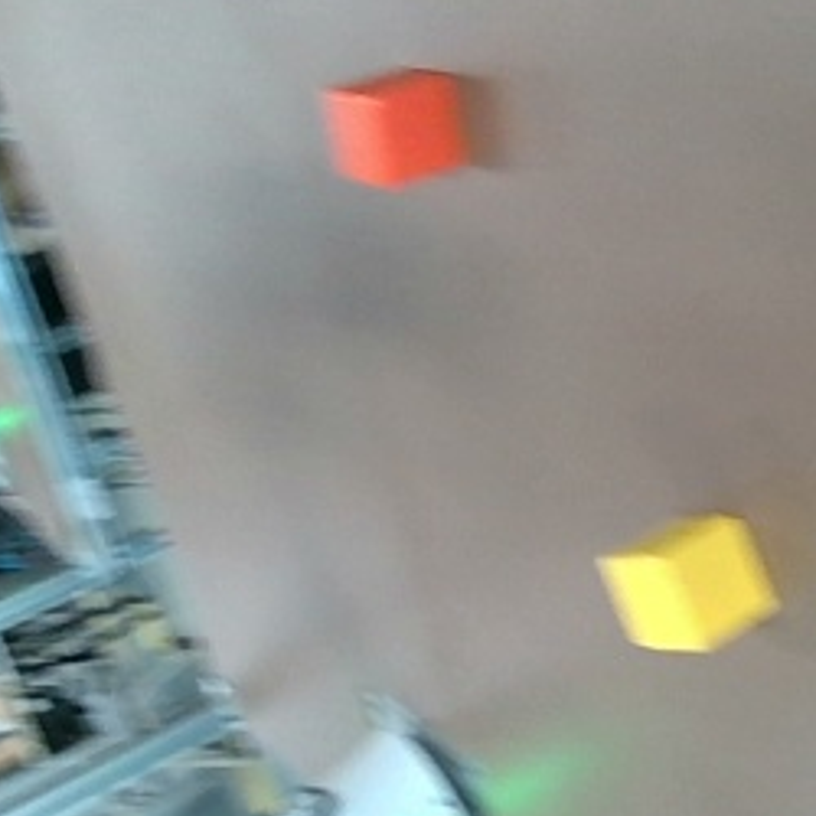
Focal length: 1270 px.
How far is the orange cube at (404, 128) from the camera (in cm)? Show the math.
Real size ≈ 7.1 cm
Opposite edges: (334, 142), (462, 117)
Size in pixels = √((462 - 334)² + (142 - 117)²) = 130 px
Distance from the camera = focal length × real size / size in pixels = 1270 × 7.1 / 130 = 69.4 cm
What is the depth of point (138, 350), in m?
1.412
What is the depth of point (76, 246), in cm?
146.0
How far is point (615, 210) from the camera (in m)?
0.586
